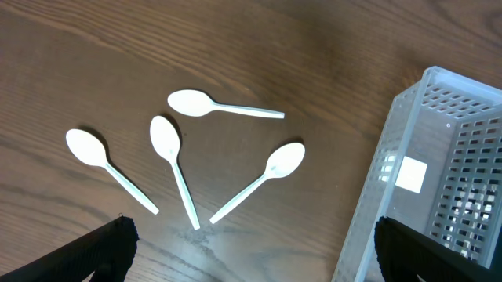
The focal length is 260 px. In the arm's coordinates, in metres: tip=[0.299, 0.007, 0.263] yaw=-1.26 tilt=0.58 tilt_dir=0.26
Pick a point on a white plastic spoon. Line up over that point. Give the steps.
White plastic spoon: at (165, 136)
Spot straight below the gripper: (245, 187)
Offset right in the image ≈ -0.116 m
Offset up in the image ≈ 0.071 m
Image right, in the arm's axes = (cos(yaw), sin(yaw)) = (cos(-1.26), sin(-1.26)) = (0.306, -0.952)
Image up, in the arm's axes = (-sin(yaw), cos(yaw)) = (0.952, 0.306)
Move = offset right · image right + offset up · image up = -0.116 · (0.306, -0.952) + 0.071 · (0.952, 0.306) = (0.032, 0.132) m
Target = tip + move = (0.299, 0.007) + (0.032, 0.132) = (0.331, 0.139) m
Length of the move = √(0.032² + 0.132²) = 0.136 m
Lined up to begin with (within 0.02 m)? 0.136 ≥ 0.02, so no
